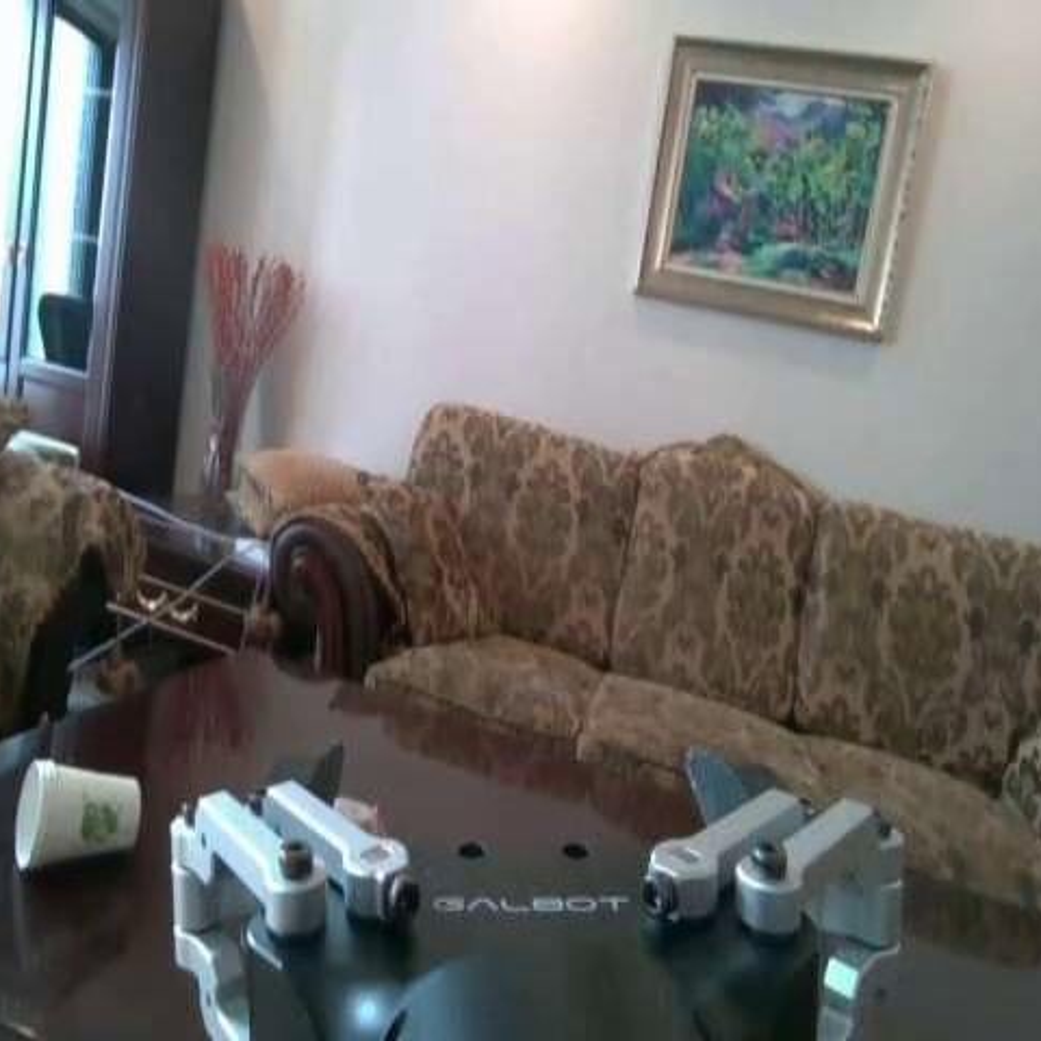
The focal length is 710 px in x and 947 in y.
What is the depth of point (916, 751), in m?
1.876
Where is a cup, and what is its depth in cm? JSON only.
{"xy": [74, 812], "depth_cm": 65.6}
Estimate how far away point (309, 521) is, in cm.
178.3
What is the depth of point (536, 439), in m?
2.262
